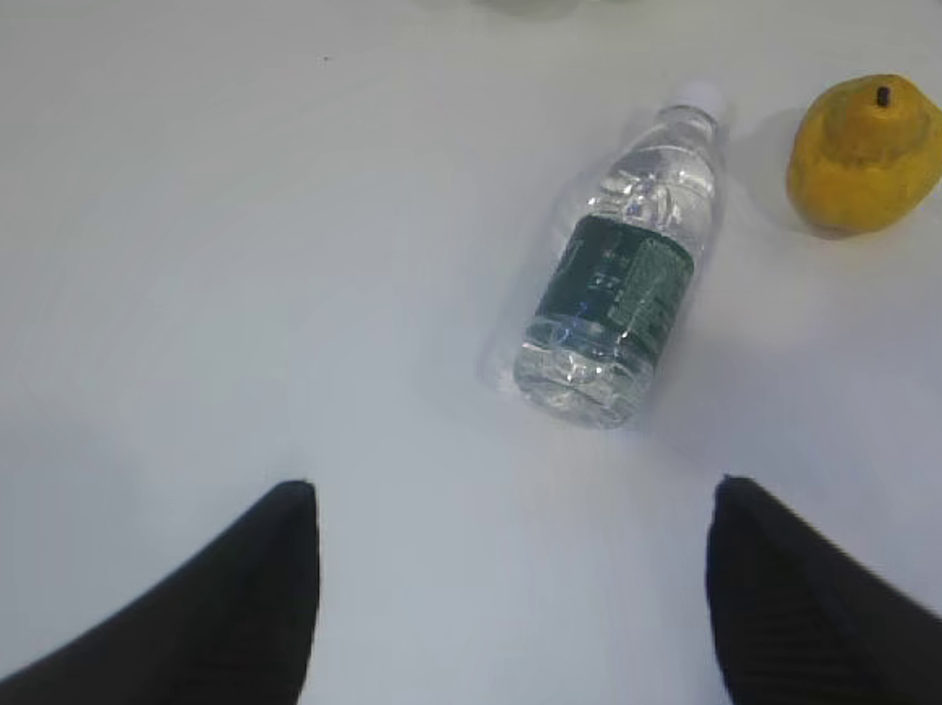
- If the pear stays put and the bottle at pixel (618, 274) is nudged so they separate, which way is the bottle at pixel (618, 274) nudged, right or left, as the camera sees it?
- left
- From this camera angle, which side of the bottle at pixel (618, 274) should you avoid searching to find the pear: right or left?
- left
